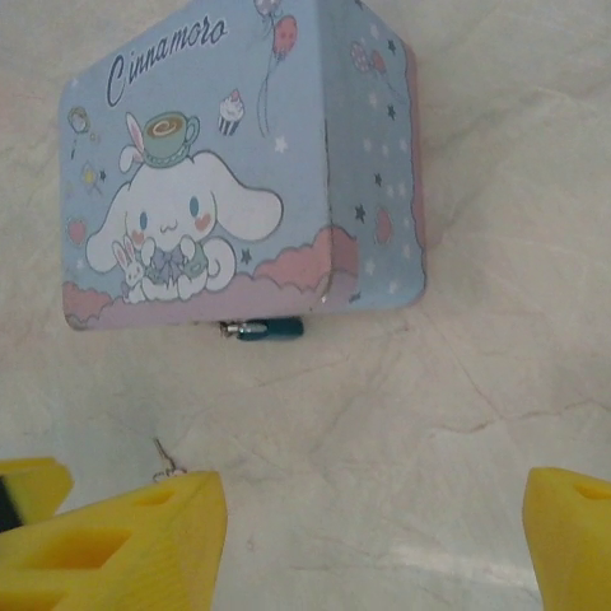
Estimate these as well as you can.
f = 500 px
Q1. Give the lateral move that would center the gripper on the pale blue cartoon-printed tin box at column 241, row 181. Tell me briefly.
A1. 4.8 cm to the left.

Q2. Along the tool's pointing axis, how far past the tip is the pale blue cartoon-printed tin box? Tell me briefly.
A2. That'd be 11.8 cm.

